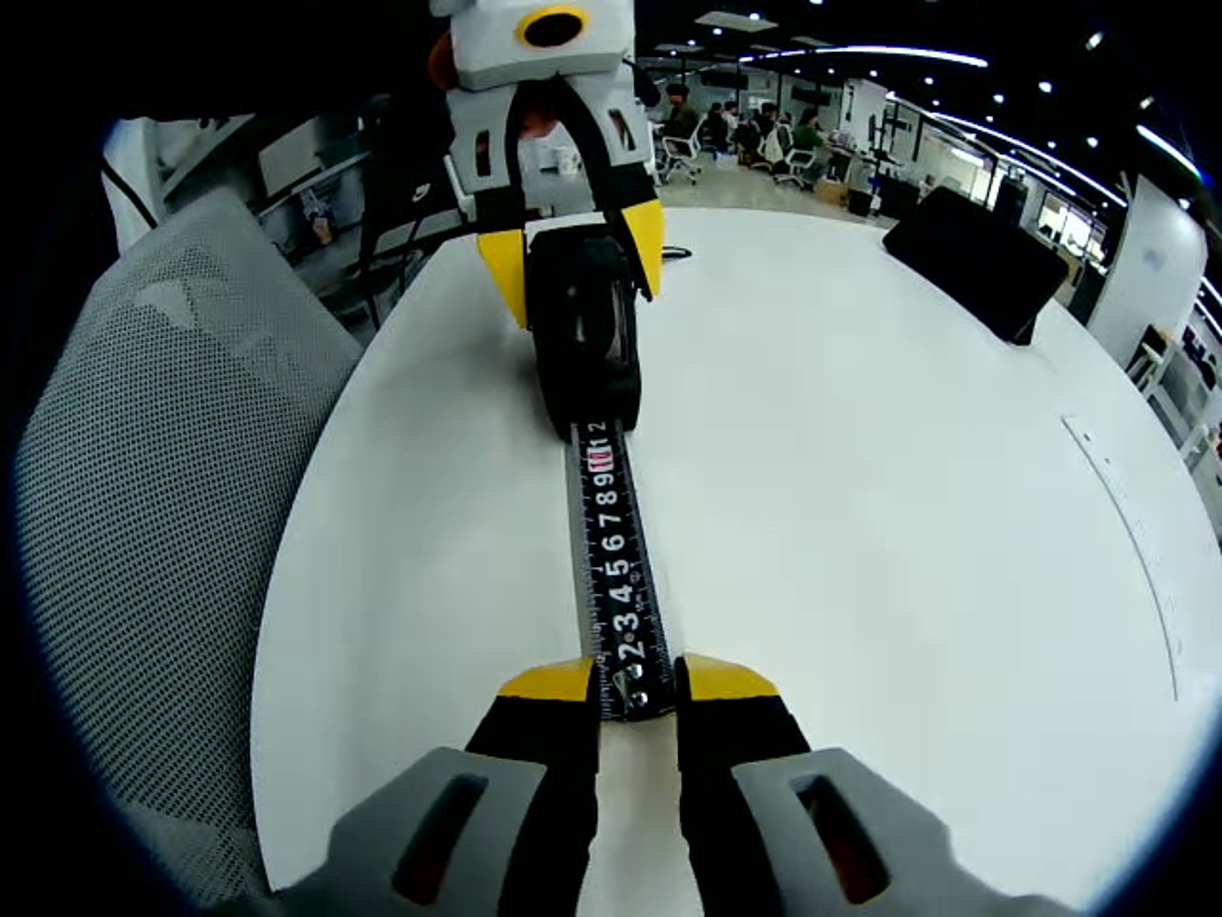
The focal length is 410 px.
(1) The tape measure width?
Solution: approximately 2.1 centimeters
